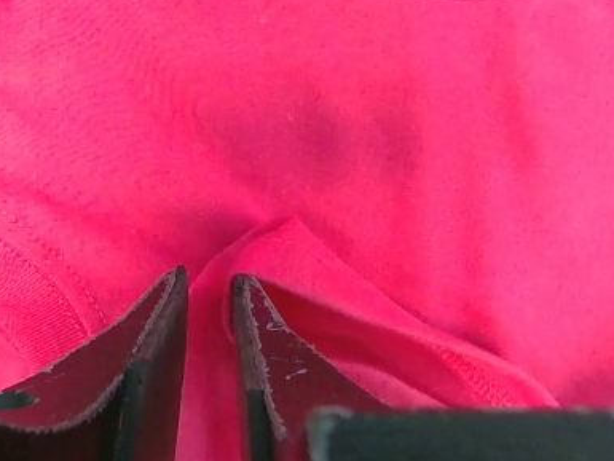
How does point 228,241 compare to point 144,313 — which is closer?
point 144,313

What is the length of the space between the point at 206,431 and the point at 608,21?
0.183 m

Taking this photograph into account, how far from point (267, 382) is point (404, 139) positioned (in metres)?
0.127

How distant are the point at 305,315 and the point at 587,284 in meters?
0.111

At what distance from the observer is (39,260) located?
0.160 metres

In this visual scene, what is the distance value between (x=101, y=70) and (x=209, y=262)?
61 mm

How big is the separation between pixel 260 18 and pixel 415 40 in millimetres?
48

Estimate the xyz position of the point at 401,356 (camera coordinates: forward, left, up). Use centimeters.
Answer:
(19.9, -2.9, -3.9)

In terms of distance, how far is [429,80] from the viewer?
19.4cm

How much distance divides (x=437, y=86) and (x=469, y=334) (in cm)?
8.4

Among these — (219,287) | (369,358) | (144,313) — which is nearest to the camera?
(144,313)

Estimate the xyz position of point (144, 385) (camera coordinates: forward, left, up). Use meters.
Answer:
(0.082, 0.022, -0.021)

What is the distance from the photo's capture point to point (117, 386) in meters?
0.080

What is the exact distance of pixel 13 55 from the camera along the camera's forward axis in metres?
0.152

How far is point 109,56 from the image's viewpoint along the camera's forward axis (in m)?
0.160

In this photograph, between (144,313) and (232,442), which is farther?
(232,442)

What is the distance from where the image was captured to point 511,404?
21.5 centimetres

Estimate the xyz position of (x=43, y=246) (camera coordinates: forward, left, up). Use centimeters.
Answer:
(16.1, 7.1, -0.4)

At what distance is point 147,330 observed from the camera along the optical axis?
0.103m

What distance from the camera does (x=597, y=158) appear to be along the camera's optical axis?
22.3 cm

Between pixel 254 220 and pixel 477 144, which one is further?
pixel 477 144

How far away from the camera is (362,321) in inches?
7.44

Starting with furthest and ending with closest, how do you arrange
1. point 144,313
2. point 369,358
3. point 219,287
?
1. point 369,358
2. point 219,287
3. point 144,313
